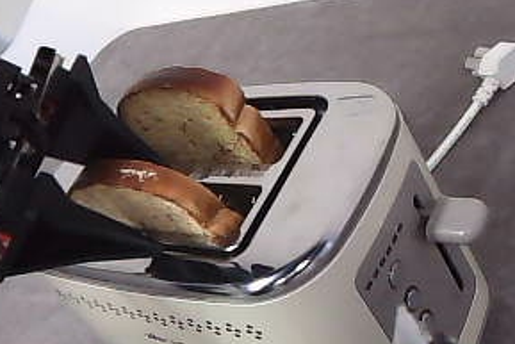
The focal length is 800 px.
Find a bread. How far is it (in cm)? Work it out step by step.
Location: (139, 193)
Opposite edges: (86, 168), (235, 237)
Apparent span = √((235 - 86)² + (237 - 168)²) = 164 px
Actual span ≈ 9.1 cm
Distance = focal length · actual span / apparent span = 800 · 9.1 / 164 = 44.4 cm
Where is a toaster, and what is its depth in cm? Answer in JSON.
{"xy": [266, 334], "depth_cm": 41.0}
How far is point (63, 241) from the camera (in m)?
0.39
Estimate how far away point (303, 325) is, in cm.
39.7
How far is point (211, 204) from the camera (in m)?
0.42
